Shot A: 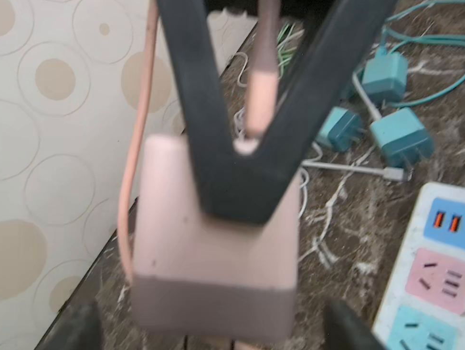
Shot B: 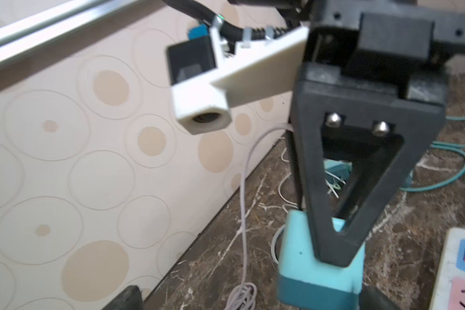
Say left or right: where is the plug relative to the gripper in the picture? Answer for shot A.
Right.
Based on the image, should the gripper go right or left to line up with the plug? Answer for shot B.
Right.
